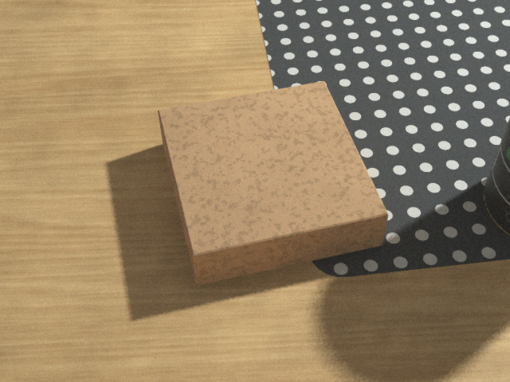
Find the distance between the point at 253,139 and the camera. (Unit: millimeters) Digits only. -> 430
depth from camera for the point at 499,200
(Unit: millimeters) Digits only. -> 410
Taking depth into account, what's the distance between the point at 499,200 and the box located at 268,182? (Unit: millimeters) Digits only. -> 134
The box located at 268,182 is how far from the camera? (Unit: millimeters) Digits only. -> 407
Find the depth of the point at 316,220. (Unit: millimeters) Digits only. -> 389
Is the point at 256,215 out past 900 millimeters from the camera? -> No.
